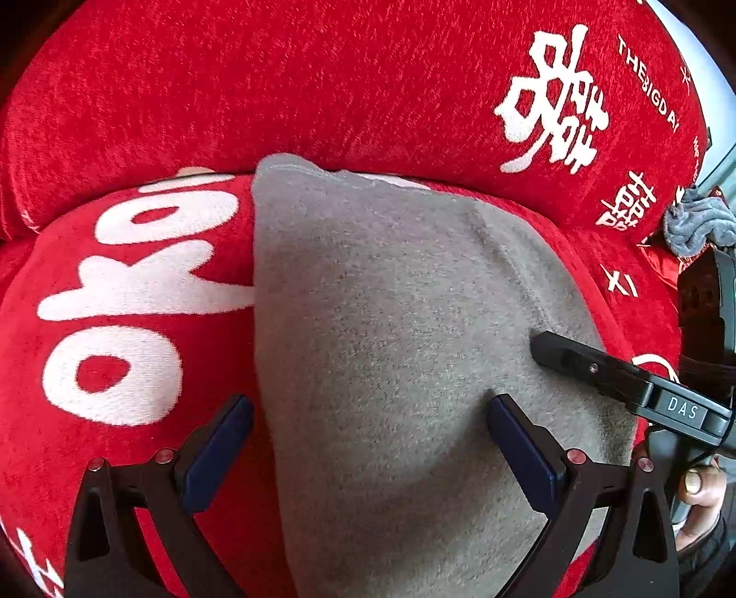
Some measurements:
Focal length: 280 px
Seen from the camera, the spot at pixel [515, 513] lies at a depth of 9 centimeters.
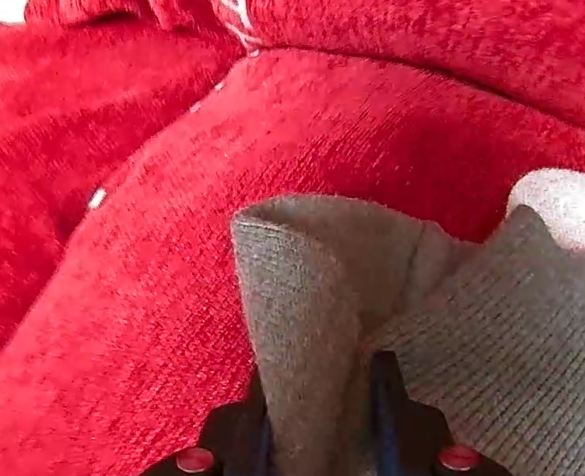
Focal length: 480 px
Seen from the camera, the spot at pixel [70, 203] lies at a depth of 23 centimeters.
